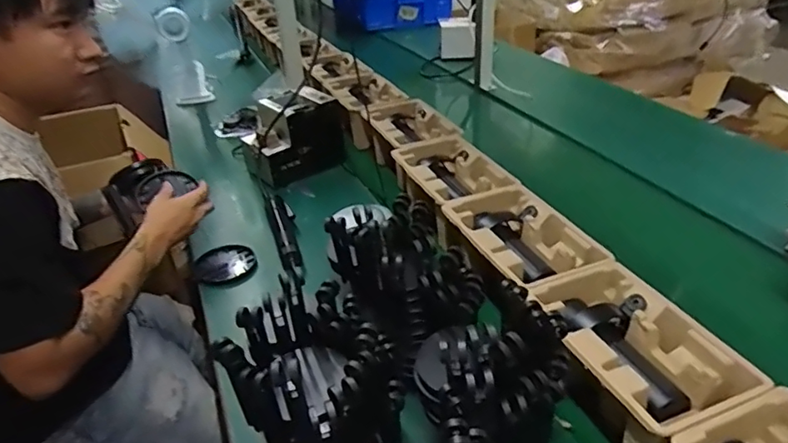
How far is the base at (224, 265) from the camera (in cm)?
92.8
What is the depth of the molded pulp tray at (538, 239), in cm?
80.6
